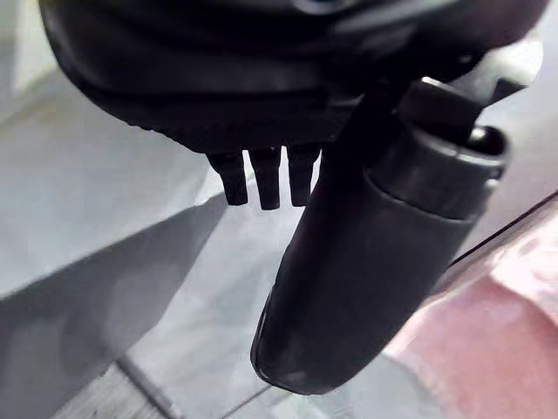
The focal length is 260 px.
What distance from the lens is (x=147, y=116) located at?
0.202ft

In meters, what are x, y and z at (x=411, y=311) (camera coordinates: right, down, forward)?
(0.031, 0.023, 0.067)

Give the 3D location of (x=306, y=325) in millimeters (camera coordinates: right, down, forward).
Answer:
(4, 29, 72)

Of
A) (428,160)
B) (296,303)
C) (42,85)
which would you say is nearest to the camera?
(428,160)

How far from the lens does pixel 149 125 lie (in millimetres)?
66

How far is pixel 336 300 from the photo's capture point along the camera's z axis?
0.215 ft

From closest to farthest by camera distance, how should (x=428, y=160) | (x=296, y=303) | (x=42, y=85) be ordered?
(x=428, y=160), (x=296, y=303), (x=42, y=85)

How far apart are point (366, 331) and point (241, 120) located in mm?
63

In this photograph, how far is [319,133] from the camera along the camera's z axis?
0.070 meters

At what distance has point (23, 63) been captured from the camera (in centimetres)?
9.6

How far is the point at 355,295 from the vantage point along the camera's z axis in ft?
0.209

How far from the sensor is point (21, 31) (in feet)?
0.321

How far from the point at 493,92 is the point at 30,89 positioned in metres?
0.148

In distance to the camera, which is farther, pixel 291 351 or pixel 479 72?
pixel 291 351

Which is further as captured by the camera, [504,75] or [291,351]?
[291,351]

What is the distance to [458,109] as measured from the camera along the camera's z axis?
0.044 m

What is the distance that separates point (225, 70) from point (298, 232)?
0.041m

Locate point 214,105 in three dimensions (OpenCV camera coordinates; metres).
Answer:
(-0.017, -0.026, 0.058)

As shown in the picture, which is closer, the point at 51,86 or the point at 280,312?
the point at 280,312

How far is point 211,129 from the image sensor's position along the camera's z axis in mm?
68

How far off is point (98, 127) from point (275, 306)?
0.125 meters

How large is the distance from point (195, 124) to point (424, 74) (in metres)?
0.051

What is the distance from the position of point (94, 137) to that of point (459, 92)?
6.03 inches
